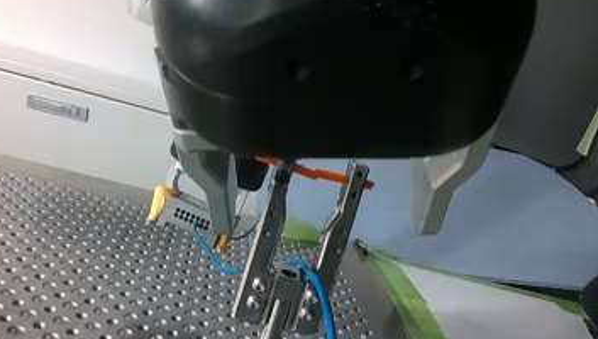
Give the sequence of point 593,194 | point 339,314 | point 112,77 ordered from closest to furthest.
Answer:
point 339,314 < point 593,194 < point 112,77

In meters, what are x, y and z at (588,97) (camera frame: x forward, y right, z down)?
(1.078, 0.591, -0.146)

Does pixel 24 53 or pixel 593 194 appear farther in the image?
pixel 24 53

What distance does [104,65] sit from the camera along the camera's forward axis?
125.4 cm

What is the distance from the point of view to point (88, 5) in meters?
1.227

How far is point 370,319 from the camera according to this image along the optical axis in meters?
0.457

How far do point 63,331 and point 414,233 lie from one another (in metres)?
0.575

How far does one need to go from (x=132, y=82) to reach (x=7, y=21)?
322mm

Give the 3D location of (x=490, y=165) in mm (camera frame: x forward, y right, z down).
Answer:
(1103, 404, -8)

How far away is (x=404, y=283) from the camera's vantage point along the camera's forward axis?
0.577 m

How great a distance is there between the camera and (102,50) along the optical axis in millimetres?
1249

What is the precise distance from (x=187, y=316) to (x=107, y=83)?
2.716 feet

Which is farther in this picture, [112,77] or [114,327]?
[112,77]

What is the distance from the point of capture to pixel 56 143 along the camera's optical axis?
1.045 metres

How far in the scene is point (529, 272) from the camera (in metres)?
0.754

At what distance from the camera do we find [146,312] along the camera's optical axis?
363mm

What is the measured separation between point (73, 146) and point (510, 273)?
848 millimetres
